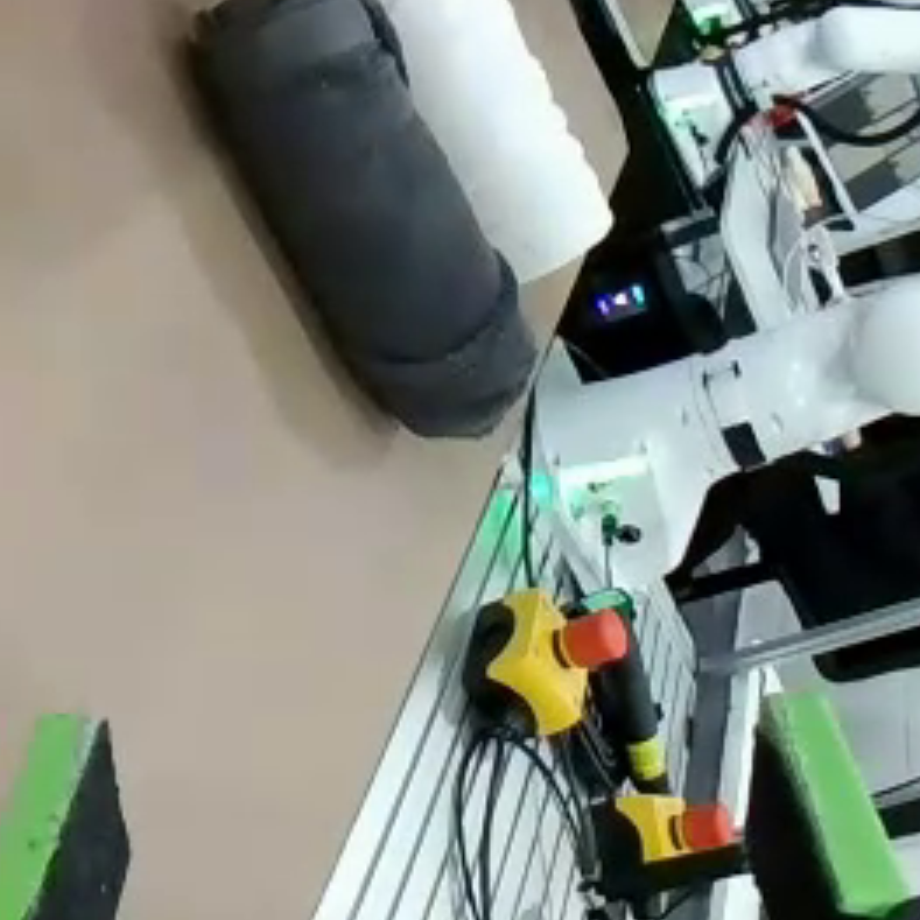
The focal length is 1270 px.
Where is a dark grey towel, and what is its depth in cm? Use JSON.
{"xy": [299, 54], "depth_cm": 47.4}
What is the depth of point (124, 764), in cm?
35.2
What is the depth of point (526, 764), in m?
0.892
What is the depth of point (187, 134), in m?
0.489
